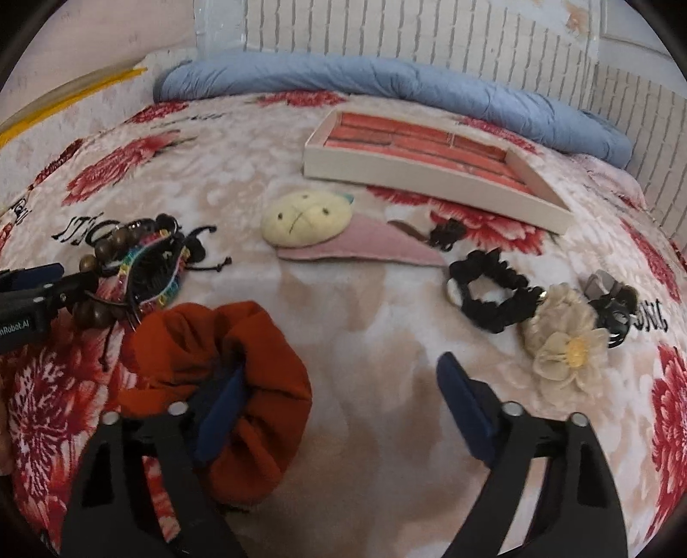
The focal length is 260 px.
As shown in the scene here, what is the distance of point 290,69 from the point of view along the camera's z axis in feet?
2.103

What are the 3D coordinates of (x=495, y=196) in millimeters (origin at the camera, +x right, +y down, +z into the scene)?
(158, -89, 234)

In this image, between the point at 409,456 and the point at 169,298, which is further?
the point at 169,298

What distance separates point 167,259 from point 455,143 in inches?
18.38

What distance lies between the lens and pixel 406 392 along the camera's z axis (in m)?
0.119

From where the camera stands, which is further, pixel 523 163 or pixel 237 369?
pixel 523 163

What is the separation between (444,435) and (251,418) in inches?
3.35

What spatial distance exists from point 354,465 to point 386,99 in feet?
2.804

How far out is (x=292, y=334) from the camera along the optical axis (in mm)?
138

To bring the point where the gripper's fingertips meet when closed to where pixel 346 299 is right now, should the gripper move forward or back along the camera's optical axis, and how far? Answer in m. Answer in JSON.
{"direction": "forward", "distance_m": 0.029}

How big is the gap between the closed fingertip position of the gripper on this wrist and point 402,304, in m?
0.051

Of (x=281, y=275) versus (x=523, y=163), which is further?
(x=523, y=163)

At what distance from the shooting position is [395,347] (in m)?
0.138

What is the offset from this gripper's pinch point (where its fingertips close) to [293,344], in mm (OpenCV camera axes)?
(-28, -4, 5)

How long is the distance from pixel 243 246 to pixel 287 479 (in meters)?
0.150

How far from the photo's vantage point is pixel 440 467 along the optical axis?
9.0cm

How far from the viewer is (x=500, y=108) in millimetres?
620

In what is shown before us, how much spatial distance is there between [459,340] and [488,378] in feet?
0.096

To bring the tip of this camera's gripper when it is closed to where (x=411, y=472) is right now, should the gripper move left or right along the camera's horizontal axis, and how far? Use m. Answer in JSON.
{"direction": "right", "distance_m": 0.028}

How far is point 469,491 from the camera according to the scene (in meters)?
0.079

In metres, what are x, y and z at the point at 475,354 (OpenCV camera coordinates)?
(0.075, 0.042, 0.133)

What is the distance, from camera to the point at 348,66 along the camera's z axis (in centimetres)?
63.5

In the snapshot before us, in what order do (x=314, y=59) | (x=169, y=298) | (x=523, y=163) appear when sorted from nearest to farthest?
(x=169, y=298), (x=523, y=163), (x=314, y=59)

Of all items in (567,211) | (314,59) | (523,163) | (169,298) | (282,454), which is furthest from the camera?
(314,59)

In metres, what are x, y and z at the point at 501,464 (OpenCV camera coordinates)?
(0.039, 0.046, 0.045)

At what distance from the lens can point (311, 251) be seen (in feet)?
0.532

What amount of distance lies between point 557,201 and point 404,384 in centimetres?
33.3
